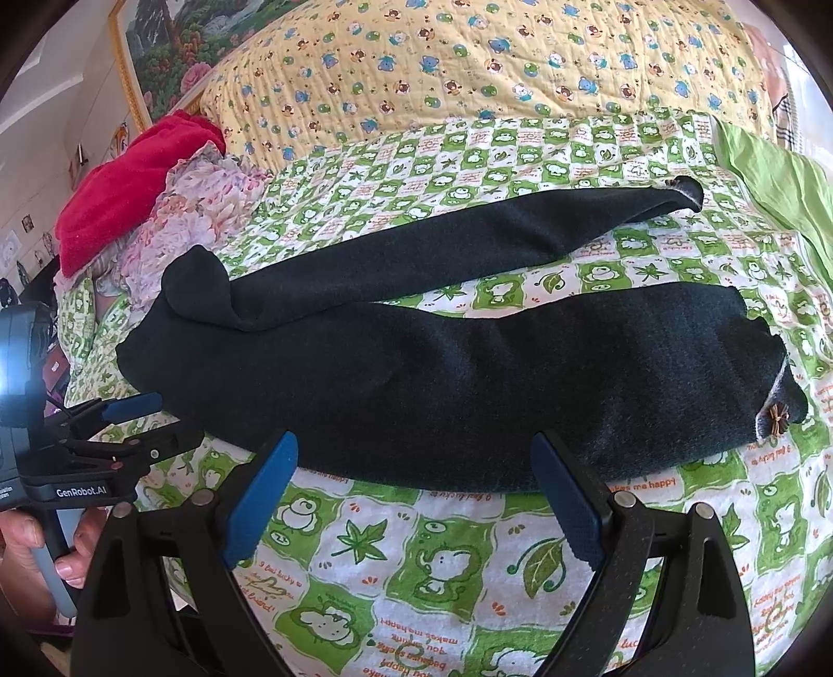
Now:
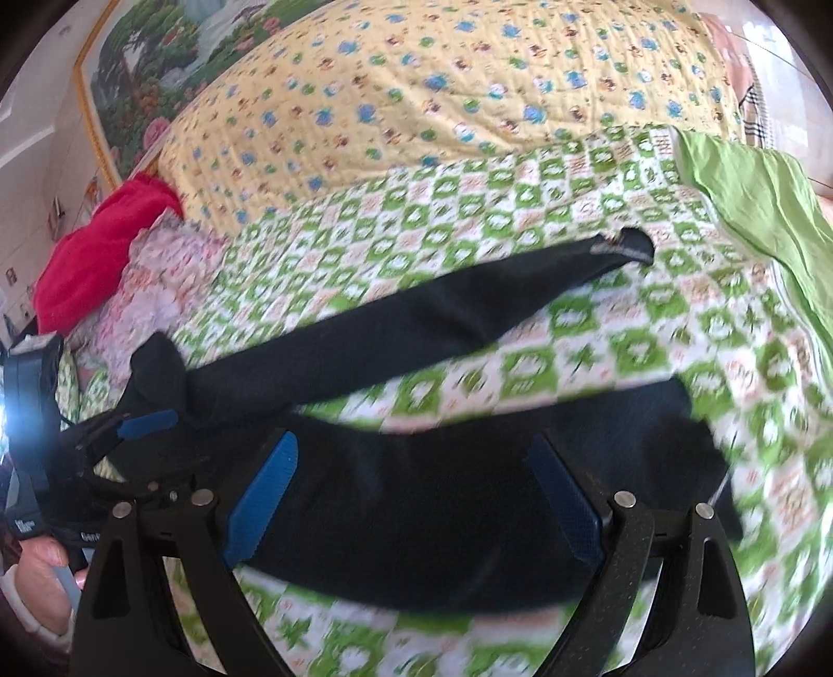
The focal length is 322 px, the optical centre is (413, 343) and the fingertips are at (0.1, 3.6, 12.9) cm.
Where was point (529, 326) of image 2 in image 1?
[597, 246]
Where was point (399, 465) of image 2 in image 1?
[490, 345]
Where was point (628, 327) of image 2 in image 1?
[683, 256]
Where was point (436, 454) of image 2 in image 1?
[528, 335]
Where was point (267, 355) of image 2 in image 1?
[327, 260]
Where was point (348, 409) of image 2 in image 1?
[424, 303]
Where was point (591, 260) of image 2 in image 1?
[652, 193]
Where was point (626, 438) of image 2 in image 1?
[701, 323]
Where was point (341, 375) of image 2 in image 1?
[412, 276]
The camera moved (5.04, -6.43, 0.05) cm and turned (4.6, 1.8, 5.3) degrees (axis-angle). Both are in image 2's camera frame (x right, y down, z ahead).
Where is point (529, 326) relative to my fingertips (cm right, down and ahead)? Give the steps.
Match in image 1: (597, 246)
Lens distortion: too large to triangulate
Estimated depth: about 24.5 cm
Right of the camera: about 9.2 cm
Down from the camera: about -1.4 cm
Offset = (right, down, depth) - fingertips = (9.2, -1.4, 24.5) - (0.1, 3.6, 12.9) = (9.1, -5.0, 11.6) cm
If I closed now, would that point be between the fingertips? no
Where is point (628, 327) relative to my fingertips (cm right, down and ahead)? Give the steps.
Match in image 1: (683, 256)
Lens distortion: too large to triangulate
Estimated depth: about 19.9 cm
Right of the camera: about 15.8 cm
Down from the camera: about -1.2 cm
Offset = (right, down, depth) - fingertips = (15.8, -1.2, 19.9) - (0.1, 3.6, 12.9) = (15.7, -4.8, 7.0) cm
If I closed now, would that point be between the fingertips? no
